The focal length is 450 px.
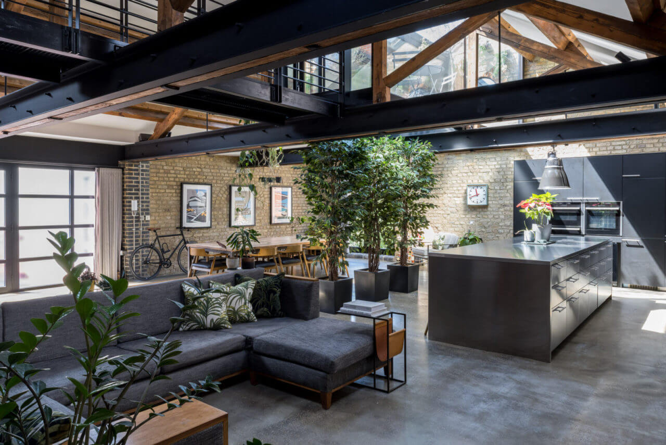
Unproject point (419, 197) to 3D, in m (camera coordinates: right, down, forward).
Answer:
(1.47, -0.43, 7.64)

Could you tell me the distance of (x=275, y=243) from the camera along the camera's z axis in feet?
28.3

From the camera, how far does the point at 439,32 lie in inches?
217

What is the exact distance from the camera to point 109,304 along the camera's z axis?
355cm

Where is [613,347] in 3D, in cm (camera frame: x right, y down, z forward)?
(299, 134, 482)

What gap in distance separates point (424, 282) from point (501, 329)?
429 centimetres

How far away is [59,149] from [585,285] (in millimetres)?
8971

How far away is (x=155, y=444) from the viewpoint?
77.7 inches

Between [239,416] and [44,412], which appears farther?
[239,416]

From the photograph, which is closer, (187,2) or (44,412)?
(44,412)

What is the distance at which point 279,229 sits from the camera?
13.1 m

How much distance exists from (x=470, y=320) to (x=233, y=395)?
102 inches

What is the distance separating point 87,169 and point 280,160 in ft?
12.5

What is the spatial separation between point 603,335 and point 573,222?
3809 mm

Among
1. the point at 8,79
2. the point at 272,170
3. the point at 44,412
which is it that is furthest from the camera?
the point at 272,170

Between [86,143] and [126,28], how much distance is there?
19.3 ft

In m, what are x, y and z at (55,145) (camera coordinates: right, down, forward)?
(-5.14, -1.43, 8.37)

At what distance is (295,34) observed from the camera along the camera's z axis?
240 centimetres

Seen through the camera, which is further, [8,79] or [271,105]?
[8,79]

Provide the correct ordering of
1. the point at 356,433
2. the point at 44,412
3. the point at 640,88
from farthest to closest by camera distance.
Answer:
the point at 640,88, the point at 356,433, the point at 44,412

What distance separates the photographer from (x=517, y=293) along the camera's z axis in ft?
14.9

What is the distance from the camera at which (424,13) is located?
6.84 feet

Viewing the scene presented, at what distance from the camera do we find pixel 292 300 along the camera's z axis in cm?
442
